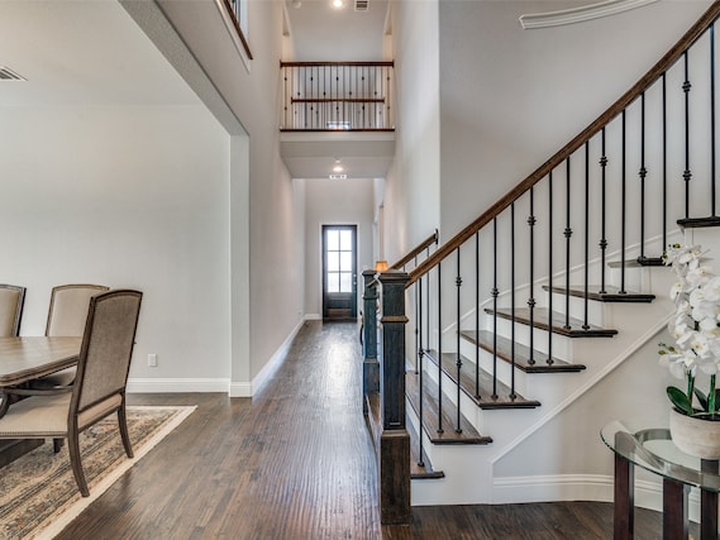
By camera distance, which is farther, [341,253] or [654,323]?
[341,253]

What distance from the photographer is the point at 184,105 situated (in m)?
3.70

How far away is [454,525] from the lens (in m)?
1.78

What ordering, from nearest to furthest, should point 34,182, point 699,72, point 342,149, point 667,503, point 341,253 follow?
point 667,503 → point 699,72 → point 34,182 → point 342,149 → point 341,253

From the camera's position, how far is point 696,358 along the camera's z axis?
4.19 feet

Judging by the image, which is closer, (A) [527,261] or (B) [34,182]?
(A) [527,261]

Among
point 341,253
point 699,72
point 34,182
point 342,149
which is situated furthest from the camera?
point 341,253

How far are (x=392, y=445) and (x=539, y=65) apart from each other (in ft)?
9.53

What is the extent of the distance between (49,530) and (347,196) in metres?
8.21

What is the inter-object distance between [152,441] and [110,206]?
229 centimetres

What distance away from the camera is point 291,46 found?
686cm

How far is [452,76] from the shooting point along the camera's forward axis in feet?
9.70

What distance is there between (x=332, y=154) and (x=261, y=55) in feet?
5.25

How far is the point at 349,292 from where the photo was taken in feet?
30.4

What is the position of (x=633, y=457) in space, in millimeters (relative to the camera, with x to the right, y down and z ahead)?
(921, 632, 1320)

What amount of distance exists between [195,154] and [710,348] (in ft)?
12.9

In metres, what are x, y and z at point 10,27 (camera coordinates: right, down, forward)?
(-2.27, -1.58, 2.45)

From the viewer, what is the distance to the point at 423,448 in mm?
2082

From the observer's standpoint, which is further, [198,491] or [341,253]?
[341,253]

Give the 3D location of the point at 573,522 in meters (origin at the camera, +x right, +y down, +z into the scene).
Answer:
(0.99, 1.18, 1.81)

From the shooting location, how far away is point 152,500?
1.97m

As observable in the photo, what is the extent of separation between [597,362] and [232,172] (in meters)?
3.19

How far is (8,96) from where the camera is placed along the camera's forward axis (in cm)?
340
